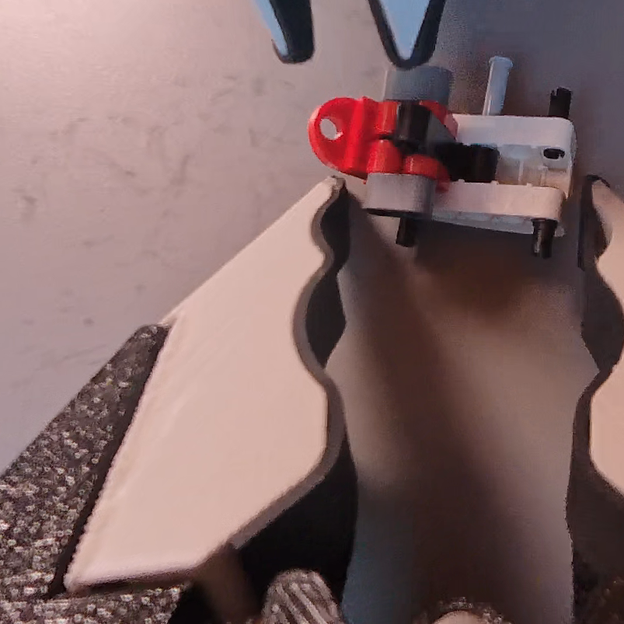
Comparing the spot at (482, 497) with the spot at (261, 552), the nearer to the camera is the spot at (261, 552).
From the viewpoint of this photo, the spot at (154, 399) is 0.090 meters away.
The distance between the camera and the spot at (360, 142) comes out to 0.127 meters.
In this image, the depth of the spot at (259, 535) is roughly 0.071 meters.
